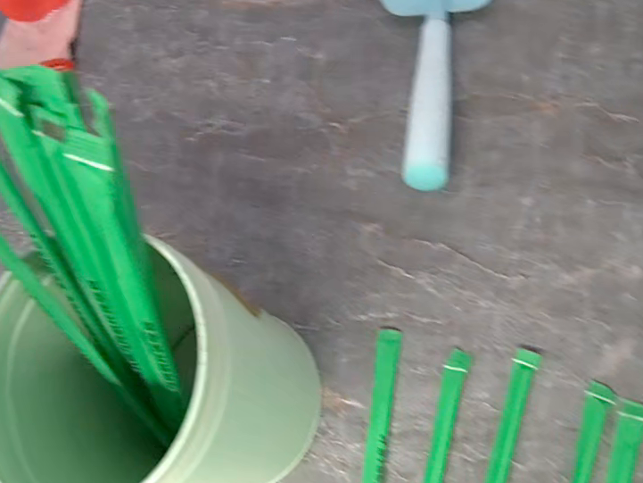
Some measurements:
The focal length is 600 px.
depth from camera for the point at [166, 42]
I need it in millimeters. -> 462 millimeters
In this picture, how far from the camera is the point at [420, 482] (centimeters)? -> 32.4 centimeters
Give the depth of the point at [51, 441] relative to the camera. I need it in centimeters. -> 25.4 centimeters
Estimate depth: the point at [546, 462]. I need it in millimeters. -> 312 millimeters
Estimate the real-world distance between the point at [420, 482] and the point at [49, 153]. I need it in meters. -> 0.244 meters
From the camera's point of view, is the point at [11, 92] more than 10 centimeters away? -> yes
